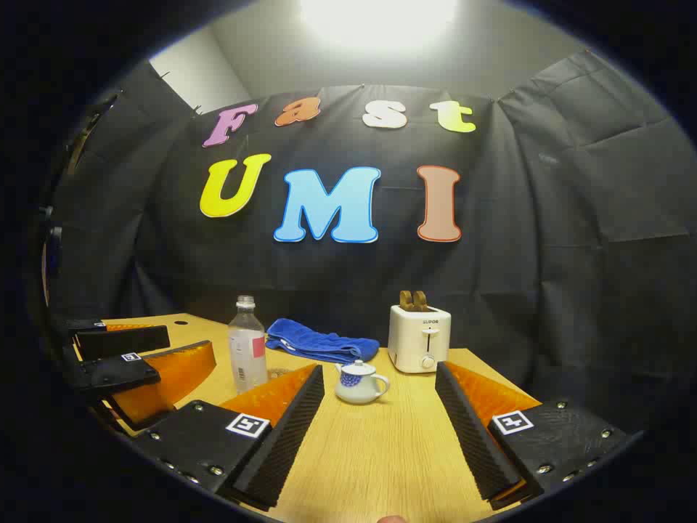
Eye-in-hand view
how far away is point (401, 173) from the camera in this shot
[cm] The depth is 75.0 centimetres.
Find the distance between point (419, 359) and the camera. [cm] That's 44.3 centimetres.
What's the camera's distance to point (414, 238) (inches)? Somewhere near 28.3 inches.
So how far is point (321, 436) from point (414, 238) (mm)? ~657 millimetres
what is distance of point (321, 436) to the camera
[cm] 22.3 centimetres from the camera.
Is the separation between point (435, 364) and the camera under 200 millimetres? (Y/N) N
